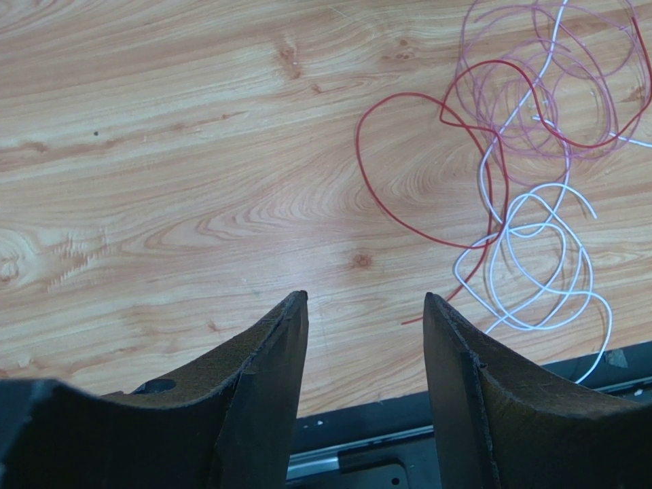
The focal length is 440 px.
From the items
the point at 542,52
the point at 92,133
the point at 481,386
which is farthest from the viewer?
the point at 92,133

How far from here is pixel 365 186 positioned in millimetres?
354

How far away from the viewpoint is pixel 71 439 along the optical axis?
37mm

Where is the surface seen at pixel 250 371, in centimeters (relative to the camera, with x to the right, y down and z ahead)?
(-1.4, 2.3, 8.3)

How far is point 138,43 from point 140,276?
0.18 meters

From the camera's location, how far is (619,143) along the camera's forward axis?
33.8 centimetres

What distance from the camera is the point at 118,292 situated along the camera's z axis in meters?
0.37

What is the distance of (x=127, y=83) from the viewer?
0.36m

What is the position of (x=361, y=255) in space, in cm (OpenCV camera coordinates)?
(3.0, 0.9, 35.6)

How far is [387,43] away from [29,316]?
0.36m

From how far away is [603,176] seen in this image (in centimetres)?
34.0

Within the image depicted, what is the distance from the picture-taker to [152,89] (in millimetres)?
364

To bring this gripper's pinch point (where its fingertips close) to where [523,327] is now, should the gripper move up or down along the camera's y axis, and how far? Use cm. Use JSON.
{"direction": "down", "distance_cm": 4.8}

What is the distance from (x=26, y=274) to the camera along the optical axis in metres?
0.38

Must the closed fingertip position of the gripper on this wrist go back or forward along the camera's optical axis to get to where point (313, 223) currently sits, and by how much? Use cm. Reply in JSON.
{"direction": "forward", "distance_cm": 20.9}

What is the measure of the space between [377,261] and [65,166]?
260 mm

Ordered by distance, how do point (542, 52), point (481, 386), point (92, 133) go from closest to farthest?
1. point (481, 386)
2. point (542, 52)
3. point (92, 133)

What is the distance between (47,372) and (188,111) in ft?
0.79

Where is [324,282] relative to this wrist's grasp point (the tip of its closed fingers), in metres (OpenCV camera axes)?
(-0.014, 0.010, 0.210)

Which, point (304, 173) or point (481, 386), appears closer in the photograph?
point (481, 386)

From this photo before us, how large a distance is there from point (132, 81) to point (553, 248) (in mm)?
364

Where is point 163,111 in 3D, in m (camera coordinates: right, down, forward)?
(-0.128, -0.106, 0.363)

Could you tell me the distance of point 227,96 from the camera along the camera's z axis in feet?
1.18

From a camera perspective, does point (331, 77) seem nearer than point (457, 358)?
No

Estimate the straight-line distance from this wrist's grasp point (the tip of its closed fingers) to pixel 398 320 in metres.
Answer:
0.22

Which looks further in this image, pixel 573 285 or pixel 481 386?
pixel 573 285

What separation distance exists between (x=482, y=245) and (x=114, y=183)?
11.81 inches
